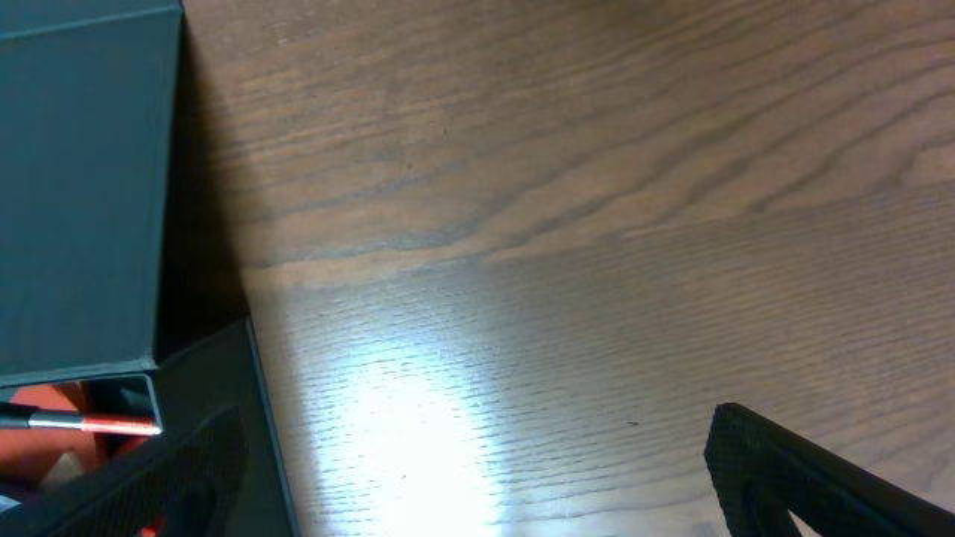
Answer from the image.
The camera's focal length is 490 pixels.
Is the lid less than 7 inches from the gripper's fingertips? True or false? False
